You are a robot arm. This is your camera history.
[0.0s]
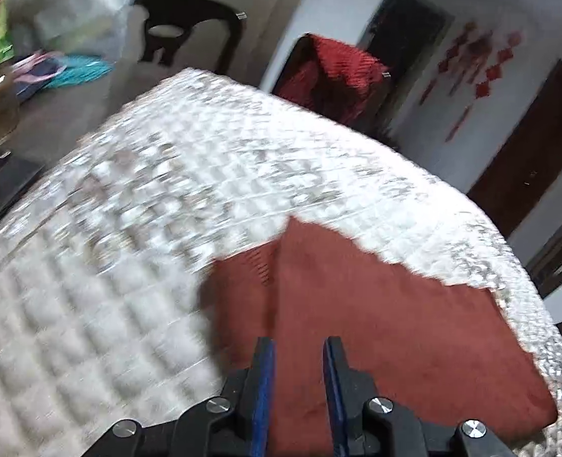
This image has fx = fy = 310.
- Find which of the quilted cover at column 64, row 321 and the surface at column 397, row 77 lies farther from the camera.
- The surface at column 397, row 77
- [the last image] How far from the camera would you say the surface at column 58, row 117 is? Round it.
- 30 centimetres
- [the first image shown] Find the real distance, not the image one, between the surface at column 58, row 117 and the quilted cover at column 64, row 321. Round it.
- 29 centimetres
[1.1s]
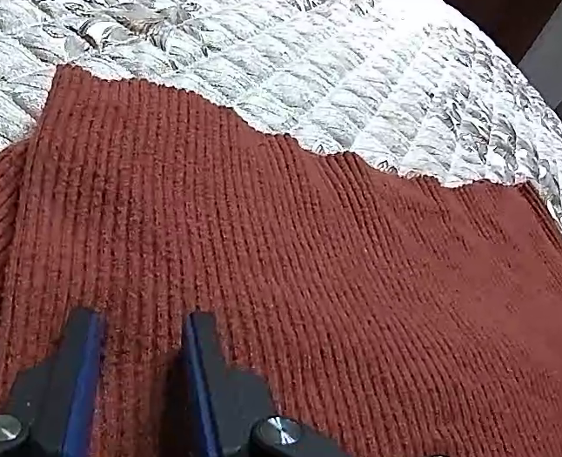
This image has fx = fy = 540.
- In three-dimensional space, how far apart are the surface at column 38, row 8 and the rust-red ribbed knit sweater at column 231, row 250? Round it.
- 16 centimetres
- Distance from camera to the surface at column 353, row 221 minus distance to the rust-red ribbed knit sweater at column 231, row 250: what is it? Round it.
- 5 centimetres
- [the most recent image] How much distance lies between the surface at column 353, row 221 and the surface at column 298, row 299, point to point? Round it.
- 6 centimetres
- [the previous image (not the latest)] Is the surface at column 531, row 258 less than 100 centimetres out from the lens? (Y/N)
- N
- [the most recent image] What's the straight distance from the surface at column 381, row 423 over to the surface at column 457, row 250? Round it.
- 11 centimetres
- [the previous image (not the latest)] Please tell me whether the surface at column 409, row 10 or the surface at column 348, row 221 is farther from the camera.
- The surface at column 409, row 10
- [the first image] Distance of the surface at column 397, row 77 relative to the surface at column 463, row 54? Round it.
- 93 centimetres
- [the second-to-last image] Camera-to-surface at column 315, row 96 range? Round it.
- 106 centimetres
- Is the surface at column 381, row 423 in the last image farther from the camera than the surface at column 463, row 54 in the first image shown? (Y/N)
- N
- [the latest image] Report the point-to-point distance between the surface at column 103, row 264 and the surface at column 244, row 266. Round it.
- 4 centimetres
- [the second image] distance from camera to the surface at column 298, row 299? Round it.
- 16 centimetres
